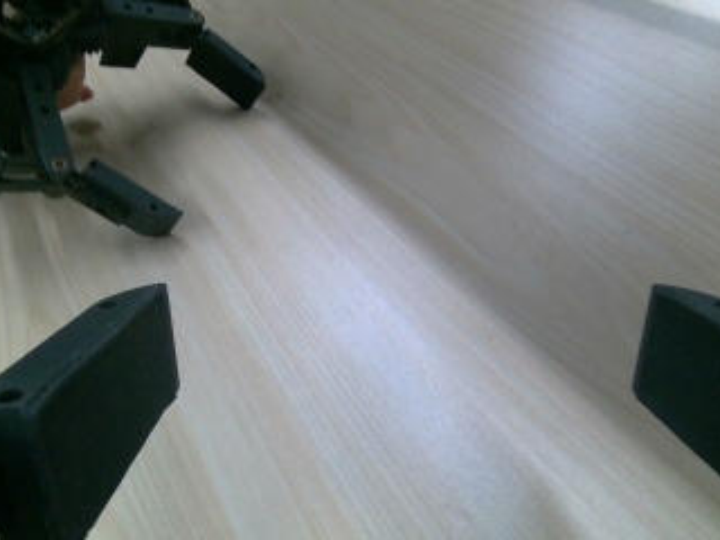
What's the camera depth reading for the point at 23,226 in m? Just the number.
0.207
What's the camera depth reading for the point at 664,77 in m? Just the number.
0.218
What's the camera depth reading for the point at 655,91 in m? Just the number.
0.213
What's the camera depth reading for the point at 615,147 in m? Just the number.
0.193
